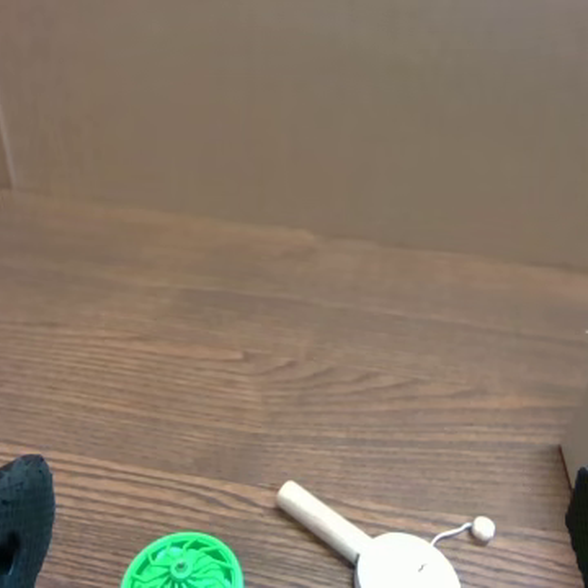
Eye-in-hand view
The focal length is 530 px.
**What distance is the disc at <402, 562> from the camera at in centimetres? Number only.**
26

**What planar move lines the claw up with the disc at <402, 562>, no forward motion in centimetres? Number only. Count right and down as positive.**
4, 16

